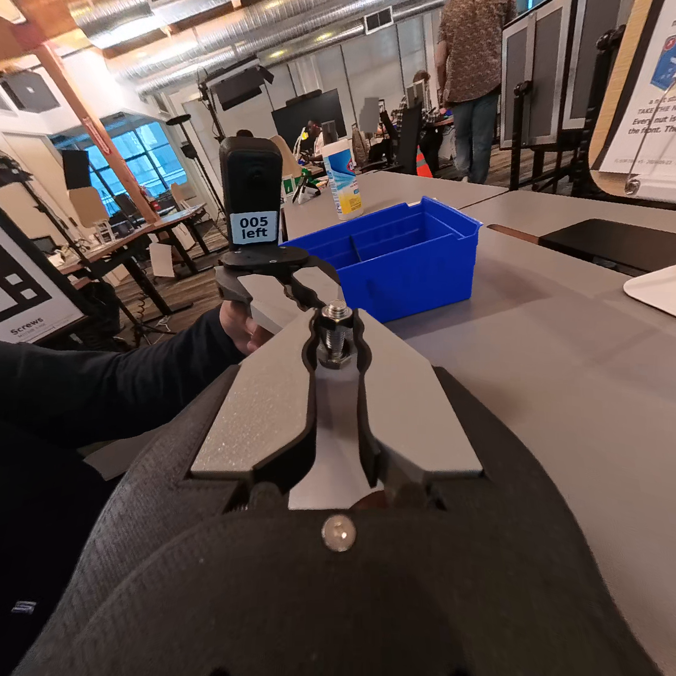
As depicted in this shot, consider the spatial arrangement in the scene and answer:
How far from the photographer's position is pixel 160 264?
3747mm

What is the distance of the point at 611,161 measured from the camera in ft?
0.882

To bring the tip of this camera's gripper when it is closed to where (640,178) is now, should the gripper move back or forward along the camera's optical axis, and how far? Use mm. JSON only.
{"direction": "forward", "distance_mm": 89}

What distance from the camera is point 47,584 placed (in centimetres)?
25.9

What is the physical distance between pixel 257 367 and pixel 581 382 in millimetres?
286

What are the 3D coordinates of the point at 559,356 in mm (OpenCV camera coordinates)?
(216, 18, 276)

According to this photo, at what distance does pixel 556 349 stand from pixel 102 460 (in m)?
0.719

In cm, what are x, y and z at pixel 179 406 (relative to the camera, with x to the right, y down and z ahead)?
(-20.4, 8.8, 36.5)

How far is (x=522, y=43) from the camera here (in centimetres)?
80.0

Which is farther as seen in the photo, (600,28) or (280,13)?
(280,13)

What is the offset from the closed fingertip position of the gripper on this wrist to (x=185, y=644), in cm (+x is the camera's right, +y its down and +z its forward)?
(-2.0, 5.6, -11.4)

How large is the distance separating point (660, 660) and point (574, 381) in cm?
17.4

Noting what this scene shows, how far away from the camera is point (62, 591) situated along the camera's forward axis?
261mm

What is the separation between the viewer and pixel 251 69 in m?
1.331

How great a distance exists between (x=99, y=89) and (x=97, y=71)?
0.215 m

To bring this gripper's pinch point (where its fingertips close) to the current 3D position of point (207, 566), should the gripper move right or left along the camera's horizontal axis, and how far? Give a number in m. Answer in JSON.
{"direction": "left", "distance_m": 0.021}

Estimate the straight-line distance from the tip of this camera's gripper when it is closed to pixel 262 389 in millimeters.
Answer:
77

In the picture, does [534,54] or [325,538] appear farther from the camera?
[534,54]

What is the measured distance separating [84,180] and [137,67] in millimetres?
4051

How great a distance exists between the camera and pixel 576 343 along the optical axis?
28.3 centimetres

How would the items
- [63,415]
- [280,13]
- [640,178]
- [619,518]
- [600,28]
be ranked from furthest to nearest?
[280,13], [600,28], [63,415], [640,178], [619,518]

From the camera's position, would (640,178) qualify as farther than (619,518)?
Yes

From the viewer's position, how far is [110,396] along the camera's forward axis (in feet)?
1.205

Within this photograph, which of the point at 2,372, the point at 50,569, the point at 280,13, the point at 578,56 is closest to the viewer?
the point at 50,569

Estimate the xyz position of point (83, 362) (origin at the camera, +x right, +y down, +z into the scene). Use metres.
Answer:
(-0.331, 0.031, 0.370)

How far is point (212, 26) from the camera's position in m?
4.167

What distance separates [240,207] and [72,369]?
0.318m
